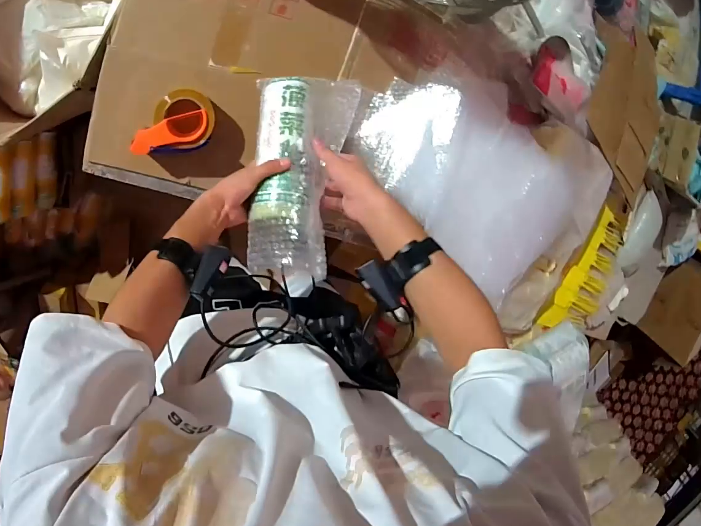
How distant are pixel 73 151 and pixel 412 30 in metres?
0.98

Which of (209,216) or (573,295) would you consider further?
(573,295)

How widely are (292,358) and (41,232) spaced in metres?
1.24

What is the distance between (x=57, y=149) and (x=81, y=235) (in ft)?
1.79

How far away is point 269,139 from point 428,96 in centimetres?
32.9

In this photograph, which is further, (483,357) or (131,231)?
(131,231)

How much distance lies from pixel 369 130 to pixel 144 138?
0.43m

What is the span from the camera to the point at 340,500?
0.780 feet

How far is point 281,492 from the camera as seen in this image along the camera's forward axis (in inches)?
9.21

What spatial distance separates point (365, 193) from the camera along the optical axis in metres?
0.49

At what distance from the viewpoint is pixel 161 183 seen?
66.8 cm

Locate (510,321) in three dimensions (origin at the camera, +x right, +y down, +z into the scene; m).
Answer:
(0.463, 0.166, 1.011)

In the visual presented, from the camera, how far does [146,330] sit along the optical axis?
36.9 centimetres

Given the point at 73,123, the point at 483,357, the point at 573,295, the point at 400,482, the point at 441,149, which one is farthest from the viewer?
the point at 573,295

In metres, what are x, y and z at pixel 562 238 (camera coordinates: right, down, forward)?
(0.540, -0.058, 0.847)

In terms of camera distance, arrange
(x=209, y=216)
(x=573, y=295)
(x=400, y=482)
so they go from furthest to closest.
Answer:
(x=573, y=295), (x=209, y=216), (x=400, y=482)

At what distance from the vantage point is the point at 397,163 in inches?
28.31

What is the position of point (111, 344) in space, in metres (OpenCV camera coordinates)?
(-0.229, 0.083, 0.309)

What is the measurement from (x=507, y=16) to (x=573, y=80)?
24.3cm

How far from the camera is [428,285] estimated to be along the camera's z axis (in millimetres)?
441

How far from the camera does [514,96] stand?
74.4cm

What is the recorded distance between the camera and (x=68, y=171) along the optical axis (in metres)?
0.87

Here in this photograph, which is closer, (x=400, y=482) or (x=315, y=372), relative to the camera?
(x=400, y=482)
